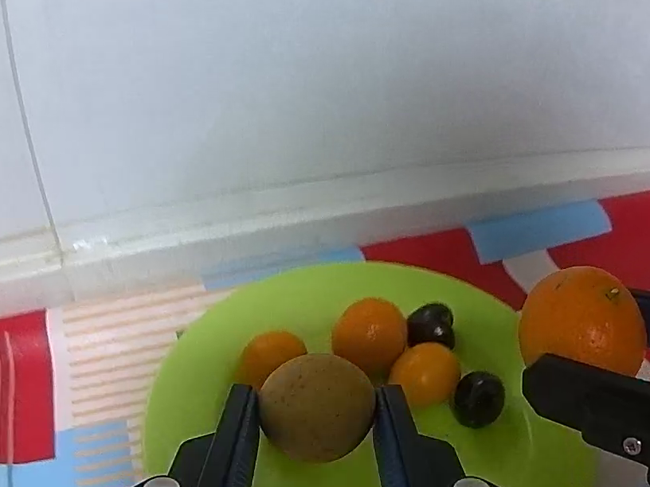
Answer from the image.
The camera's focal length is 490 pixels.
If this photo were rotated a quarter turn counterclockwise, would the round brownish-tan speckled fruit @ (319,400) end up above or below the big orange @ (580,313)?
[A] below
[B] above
[A] below

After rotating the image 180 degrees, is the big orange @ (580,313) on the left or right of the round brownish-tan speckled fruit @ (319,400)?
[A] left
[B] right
[A] left

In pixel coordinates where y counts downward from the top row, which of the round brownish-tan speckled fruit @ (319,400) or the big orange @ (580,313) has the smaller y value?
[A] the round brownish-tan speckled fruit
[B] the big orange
[B] the big orange

